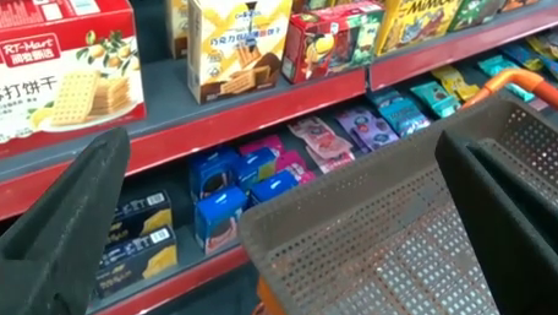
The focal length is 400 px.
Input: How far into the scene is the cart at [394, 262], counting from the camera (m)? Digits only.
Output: 0.584
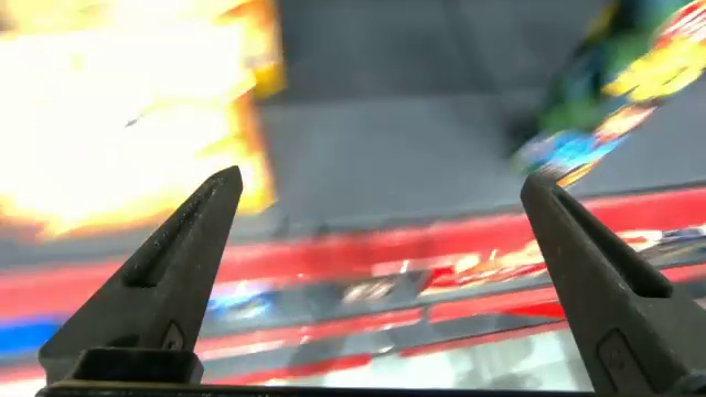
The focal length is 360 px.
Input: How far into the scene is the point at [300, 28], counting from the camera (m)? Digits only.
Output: 0.382
